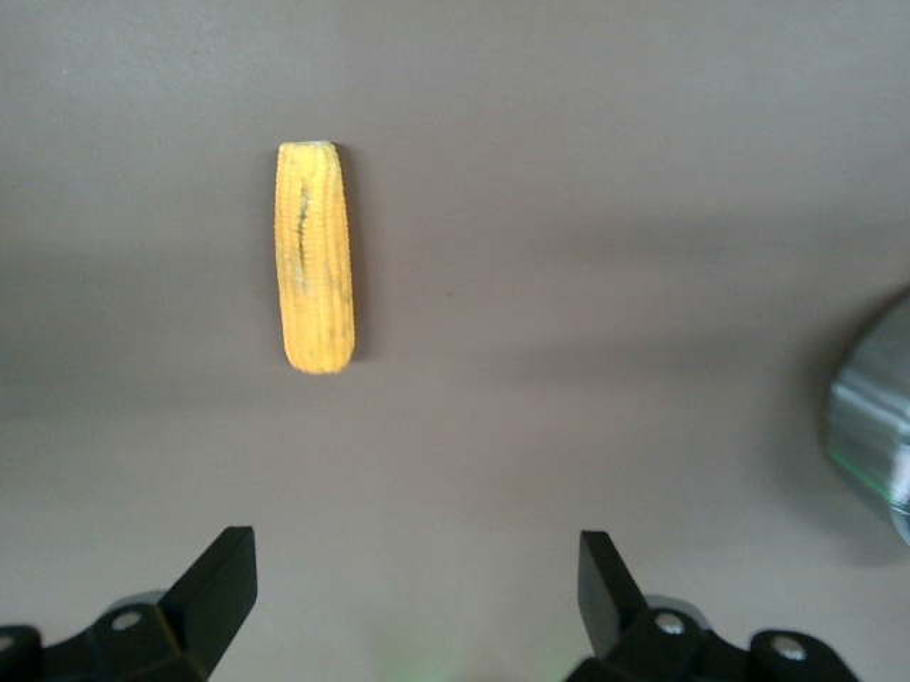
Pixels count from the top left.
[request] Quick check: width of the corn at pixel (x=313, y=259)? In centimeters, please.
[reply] 4.7 centimeters
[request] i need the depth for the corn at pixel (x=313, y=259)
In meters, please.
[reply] 0.350 meters
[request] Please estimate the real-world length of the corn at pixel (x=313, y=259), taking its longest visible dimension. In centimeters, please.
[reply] 15.2 centimeters
